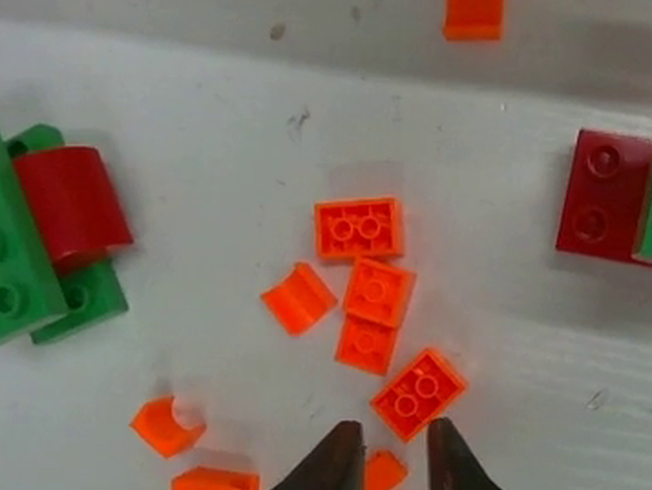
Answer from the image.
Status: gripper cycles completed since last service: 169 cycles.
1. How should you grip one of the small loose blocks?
Gently, by its opposite flat sides
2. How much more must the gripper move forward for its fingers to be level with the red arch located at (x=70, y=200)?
8.5 centimeters in the pointing direction.
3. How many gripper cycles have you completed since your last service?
I have completed 169 gripper cycles since my last service.
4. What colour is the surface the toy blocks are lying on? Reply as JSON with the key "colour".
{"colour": "light grey"}
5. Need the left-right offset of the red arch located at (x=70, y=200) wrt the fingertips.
9.6 centimeters left, roughly.
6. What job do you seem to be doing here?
Picking up small toy blocks
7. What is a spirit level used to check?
Whether a surface is level or plumb
